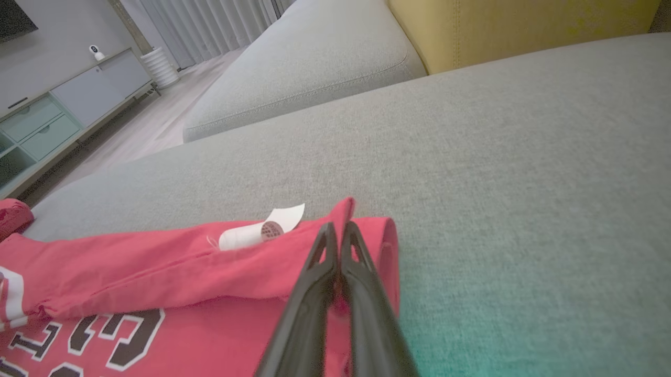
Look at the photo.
So how far away from us is the pale cabinet at <73, 100> in this picture? Roughly is fine. -> Approx. 189 cm.
When you look at this photo, can you tell me which of the two, the spot at pixel <305, 171> or the yellow backrest at <514, 21>, is positioned farther away from the camera that took it? -> The yellow backrest at <514, 21>.
distance from camera to the spot at pixel <491, 18>? Roughly is fine. -> Approx. 35 cm.
Which is nearest the camera out of the spot at pixel <468, 73> and the spot at pixel <535, 96>? -> The spot at pixel <535, 96>.
